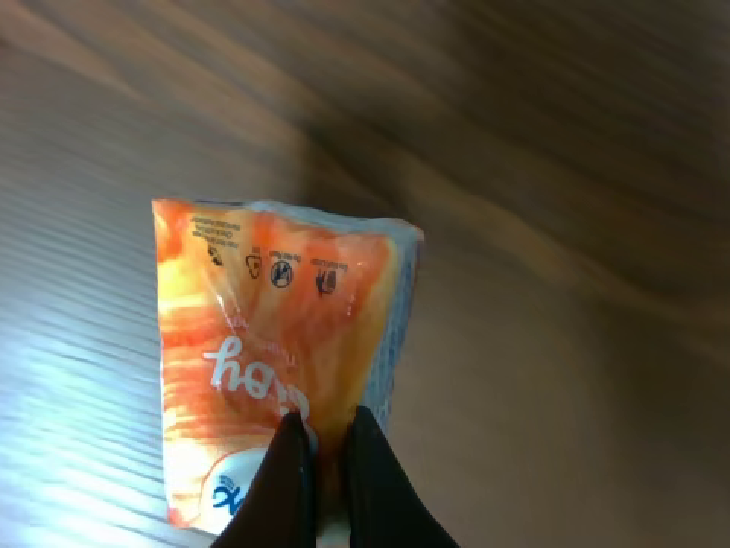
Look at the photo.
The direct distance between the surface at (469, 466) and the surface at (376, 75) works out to 6.6 inches.
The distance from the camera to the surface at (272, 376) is 3.7 inches.
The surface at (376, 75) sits 7.4 inches from the camera.
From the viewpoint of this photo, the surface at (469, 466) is 8.7 inches away.
